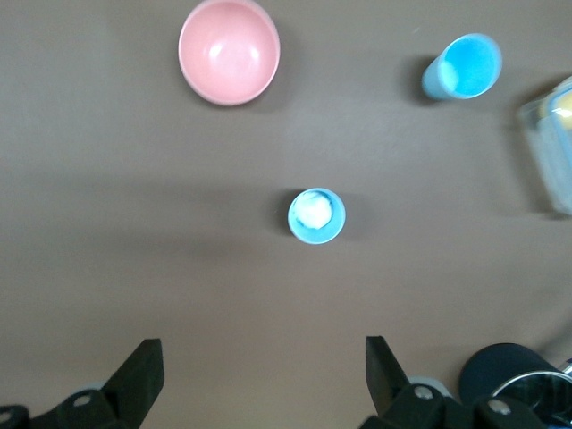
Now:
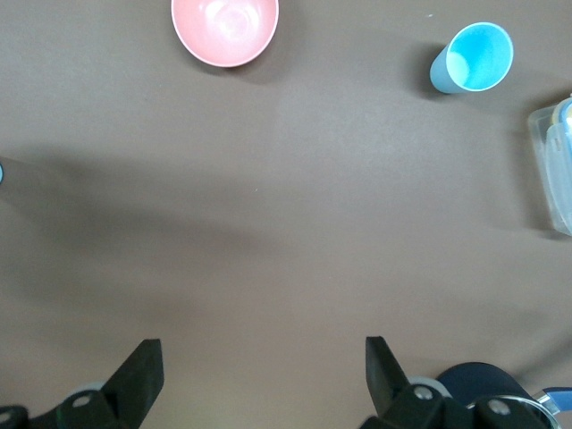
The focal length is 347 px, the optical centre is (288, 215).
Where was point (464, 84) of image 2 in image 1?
[456, 90]
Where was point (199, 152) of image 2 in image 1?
[217, 183]
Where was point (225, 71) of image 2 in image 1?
[233, 107]
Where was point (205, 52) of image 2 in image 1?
[211, 91]
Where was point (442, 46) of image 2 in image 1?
[432, 57]
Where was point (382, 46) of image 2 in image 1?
[376, 64]
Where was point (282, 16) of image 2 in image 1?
[282, 52]
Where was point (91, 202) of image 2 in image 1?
[120, 243]
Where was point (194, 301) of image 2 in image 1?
[229, 323]
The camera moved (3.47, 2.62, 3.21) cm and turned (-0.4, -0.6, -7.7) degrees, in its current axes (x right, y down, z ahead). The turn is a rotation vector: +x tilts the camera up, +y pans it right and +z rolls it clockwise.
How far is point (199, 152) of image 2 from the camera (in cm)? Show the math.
In image 1: (217, 183)
Lens distortion: small
With the camera's turn undone = (217, 183) rotated by (0.4, 0.6, 7.7) degrees = (226, 172)
Shift in x = 226 - 199 = 27 px
Pixels from centre = 226 - 288 = -62 px
Depth = (focal length · move right - pixels from centre · move ahead) / shift = (347 · 3.47 - (-62) · 3.21) / 27 = (1204.09 - (-199.02)) / 27 = 1403.11 / 27 = 52.0 cm
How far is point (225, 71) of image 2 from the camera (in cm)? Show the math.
In image 1: (233, 107)
Lens distortion: small
With the camera's turn undone = (233, 107) rotated by (0.4, 0.6, 7.7) degrees = (252, 98)
Shift in x = 252 - 225 = 27 px
Pixels from centre = 252 - 288 = -36 px
Depth = (focal length · move right - pixels from centre · move ahead) / shift = (347 · 3.47 - (-36) · 3.21) / 27 = (1204.09 - (-115.56)) / 27 = 1319.65 / 27 = 48.9 cm
